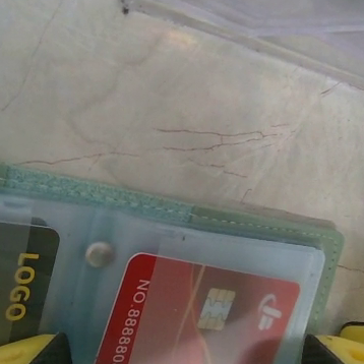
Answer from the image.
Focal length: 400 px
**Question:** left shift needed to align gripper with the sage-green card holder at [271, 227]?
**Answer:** No

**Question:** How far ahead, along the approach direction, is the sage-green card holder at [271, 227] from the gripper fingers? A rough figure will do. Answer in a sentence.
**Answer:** In the gripper's forward direction, the gap from the tips to the sage-green card holder at [271, 227] measures 4 centimeters.

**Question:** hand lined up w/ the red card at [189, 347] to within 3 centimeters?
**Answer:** Yes

